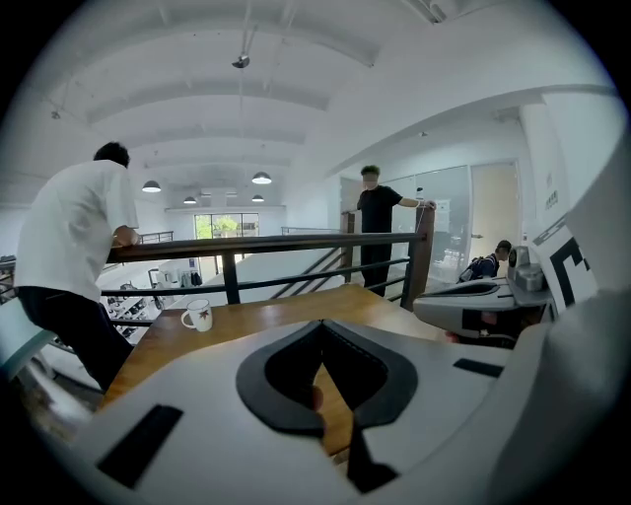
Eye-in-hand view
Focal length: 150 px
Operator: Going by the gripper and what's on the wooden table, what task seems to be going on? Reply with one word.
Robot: Grasping
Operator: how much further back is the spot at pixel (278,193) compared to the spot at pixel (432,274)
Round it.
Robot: ~7 feet
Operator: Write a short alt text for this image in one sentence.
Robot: A fisheye view past a gripper shows a wooden table beside a railing, with people standing in a bright, white-walled building.
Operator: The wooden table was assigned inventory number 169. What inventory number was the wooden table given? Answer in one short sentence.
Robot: The wooden table's inventory number is 169.
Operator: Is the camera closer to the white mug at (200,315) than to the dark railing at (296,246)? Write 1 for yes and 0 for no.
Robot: 1
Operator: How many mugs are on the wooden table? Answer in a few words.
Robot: Just one mug
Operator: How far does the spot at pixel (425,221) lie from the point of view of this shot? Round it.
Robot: ~4 feet
